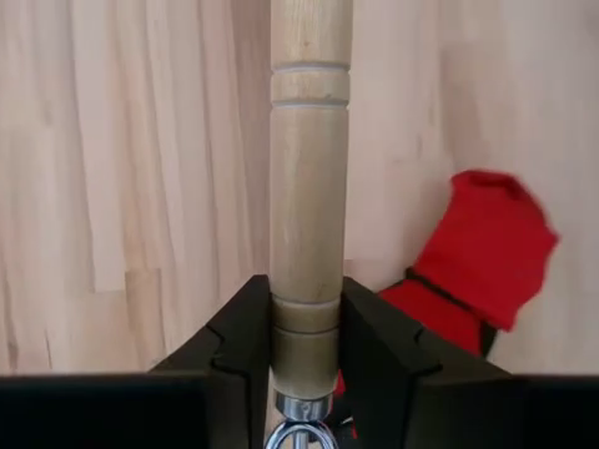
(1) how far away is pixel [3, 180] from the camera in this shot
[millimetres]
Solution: Approximately 276 millimetres
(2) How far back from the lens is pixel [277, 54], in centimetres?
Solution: Approximately 8.8 centimetres
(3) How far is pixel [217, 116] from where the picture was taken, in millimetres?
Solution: Approximately 278 millimetres
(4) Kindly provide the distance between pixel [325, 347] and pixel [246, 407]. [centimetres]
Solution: Approximately 3.7 centimetres
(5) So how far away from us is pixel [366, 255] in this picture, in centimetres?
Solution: Approximately 27.7 centimetres
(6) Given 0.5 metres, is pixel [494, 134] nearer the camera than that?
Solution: Yes
